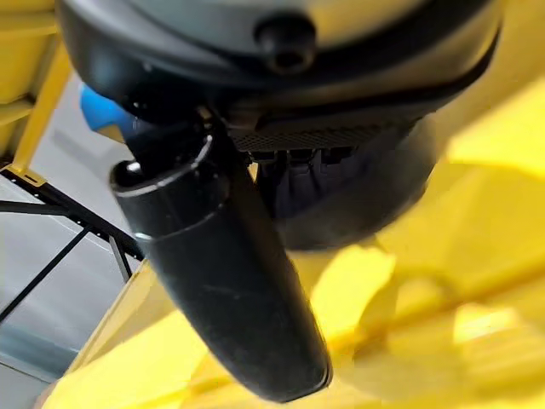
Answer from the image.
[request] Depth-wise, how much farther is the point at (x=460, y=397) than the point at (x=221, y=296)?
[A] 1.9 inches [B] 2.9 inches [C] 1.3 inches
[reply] C
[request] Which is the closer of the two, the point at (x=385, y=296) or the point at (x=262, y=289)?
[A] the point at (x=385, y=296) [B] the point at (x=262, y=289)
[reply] B
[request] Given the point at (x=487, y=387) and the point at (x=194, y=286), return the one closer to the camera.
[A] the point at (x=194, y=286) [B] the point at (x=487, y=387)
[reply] A
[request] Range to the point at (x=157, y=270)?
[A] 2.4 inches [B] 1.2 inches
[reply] A
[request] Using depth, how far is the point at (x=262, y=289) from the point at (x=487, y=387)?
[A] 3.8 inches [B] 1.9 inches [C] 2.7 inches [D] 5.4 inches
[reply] A
